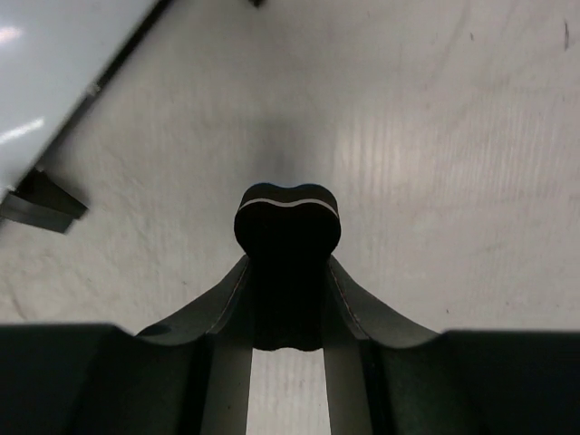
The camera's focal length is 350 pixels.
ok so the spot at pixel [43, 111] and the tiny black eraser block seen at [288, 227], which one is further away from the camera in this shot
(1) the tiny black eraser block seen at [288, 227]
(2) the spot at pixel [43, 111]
2
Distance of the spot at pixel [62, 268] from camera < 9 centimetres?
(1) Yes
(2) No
2
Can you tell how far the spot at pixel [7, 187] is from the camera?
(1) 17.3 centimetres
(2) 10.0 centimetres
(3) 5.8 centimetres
1
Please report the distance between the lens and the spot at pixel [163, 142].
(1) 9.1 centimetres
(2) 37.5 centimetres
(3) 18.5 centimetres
3
